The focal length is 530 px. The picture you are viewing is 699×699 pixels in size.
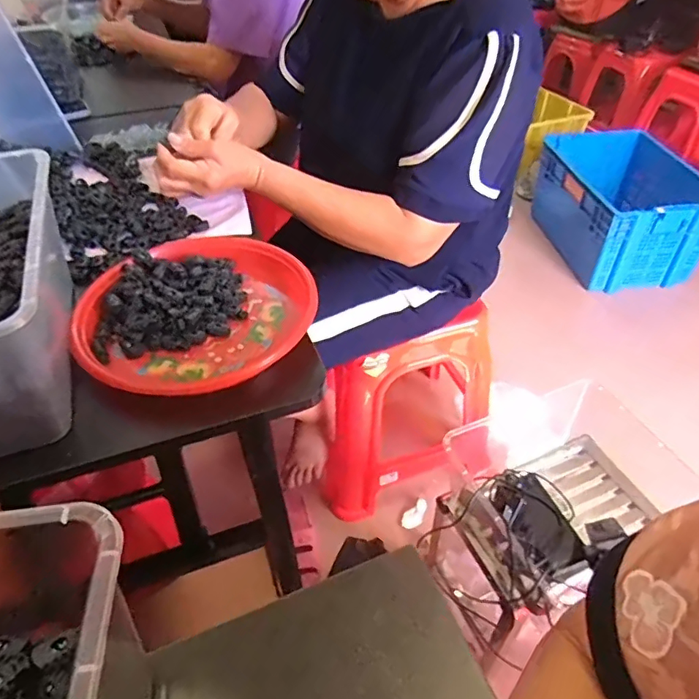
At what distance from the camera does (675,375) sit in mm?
2028

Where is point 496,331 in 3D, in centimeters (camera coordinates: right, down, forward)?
(59.8, -7.3, 215.6)

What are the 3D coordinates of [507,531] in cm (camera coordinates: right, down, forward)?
(21.0, 24.3, 71.0)

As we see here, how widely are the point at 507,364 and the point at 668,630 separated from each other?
2035 mm

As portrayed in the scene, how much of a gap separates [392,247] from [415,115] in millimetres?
227

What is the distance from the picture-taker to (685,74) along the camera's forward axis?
2.17m

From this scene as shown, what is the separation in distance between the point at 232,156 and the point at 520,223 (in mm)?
1721

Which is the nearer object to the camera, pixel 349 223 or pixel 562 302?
pixel 349 223

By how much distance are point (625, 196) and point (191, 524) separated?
85.57 inches

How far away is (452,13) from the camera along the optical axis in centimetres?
68.4

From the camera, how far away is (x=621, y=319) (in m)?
1.97

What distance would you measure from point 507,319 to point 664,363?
23.75 inches

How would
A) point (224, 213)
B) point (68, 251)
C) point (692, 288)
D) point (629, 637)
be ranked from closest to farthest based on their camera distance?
1. point (629, 637)
2. point (68, 251)
3. point (224, 213)
4. point (692, 288)

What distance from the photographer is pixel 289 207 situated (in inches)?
29.23

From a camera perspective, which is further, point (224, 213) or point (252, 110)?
point (252, 110)

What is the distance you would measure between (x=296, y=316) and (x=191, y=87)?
0.88 meters

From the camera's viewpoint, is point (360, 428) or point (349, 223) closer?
point (349, 223)

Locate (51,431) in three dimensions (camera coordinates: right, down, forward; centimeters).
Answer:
(-25.4, 7.0, 45.3)

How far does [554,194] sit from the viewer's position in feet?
6.59

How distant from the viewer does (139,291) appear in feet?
1.85

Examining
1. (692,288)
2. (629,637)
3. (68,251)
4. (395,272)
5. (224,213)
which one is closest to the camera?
(629,637)

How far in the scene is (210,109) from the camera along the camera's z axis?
0.71m

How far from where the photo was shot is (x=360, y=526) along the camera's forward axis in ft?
4.08
